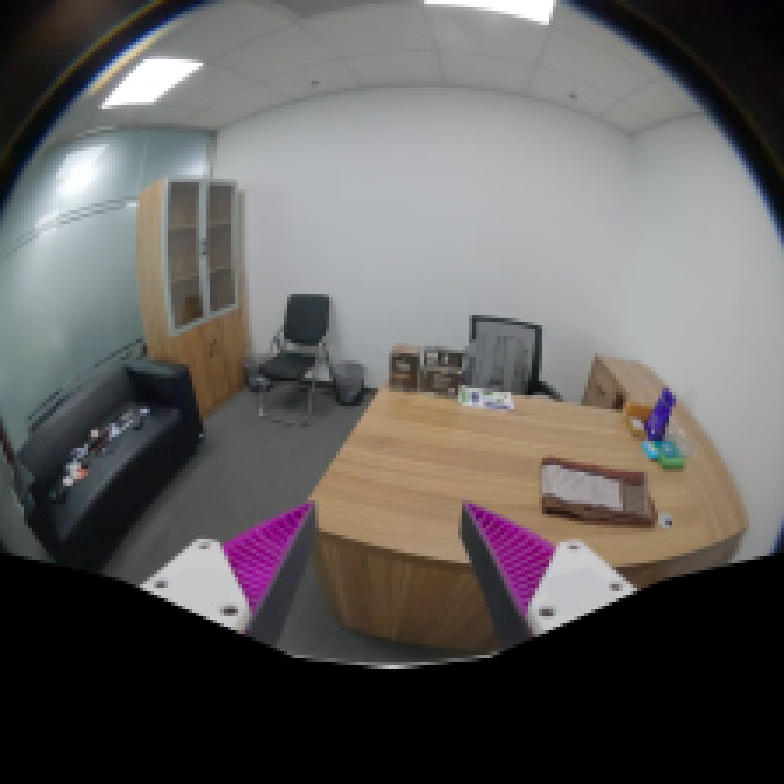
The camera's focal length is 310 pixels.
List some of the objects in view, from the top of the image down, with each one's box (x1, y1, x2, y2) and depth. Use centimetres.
wooden cabinet: [136, 178, 245, 416]; 149.9 cm
black mesh office chair: [259, 294, 329, 427]; 222.0 cm
black mesh office chair: [466, 315, 564, 402]; 145.4 cm
cardboard box: [388, 343, 420, 392]; 102.9 cm
cardboard box: [424, 346, 466, 371]; 100.4 cm
wooden cabinet: [581, 357, 630, 410]; 145.4 cm
black trash bin: [332, 364, 364, 406]; 230.0 cm
cardboard box: [420, 368, 462, 399]; 103.7 cm
colorful paper booklet: [458, 385, 514, 410]; 107.2 cm

